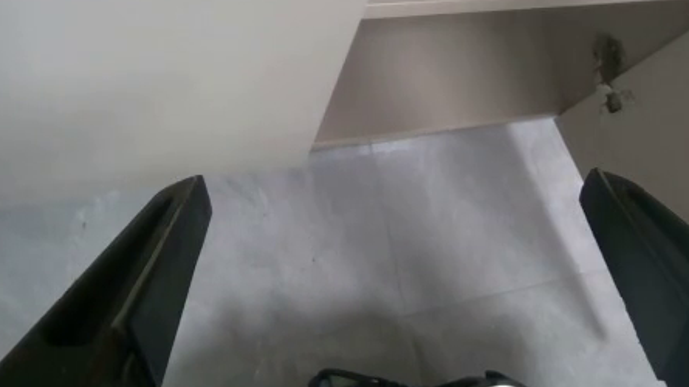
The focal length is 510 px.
<question>At what distance from the camera does the spot at 146,53 appear? Answer in mm. Roughly is fine.</question>
<answer>about 327 mm</answer>
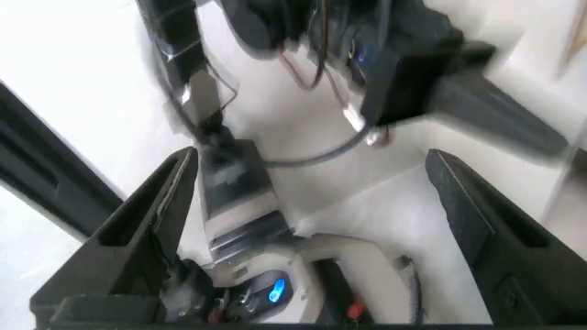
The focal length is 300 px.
<question>At what distance from the camera does the spot at 382,218 appear? Answer in mm. Roughly is fine.</question>
<answer>about 949 mm</answer>
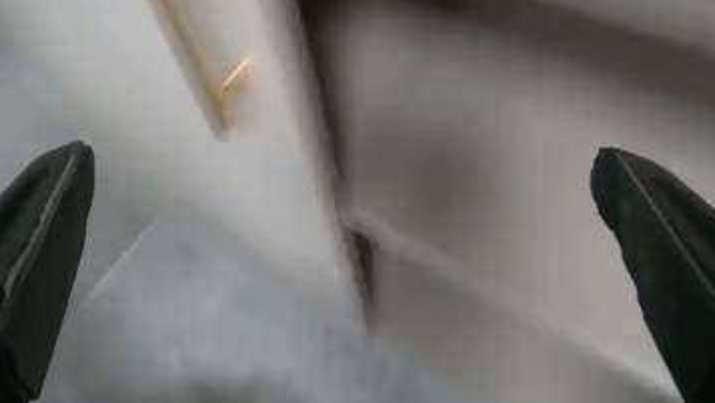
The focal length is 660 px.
<question>At what distance from the camera does the spot at 479,241 appear? Answer in mm. Roughly is fine.</question>
<answer>about 518 mm</answer>
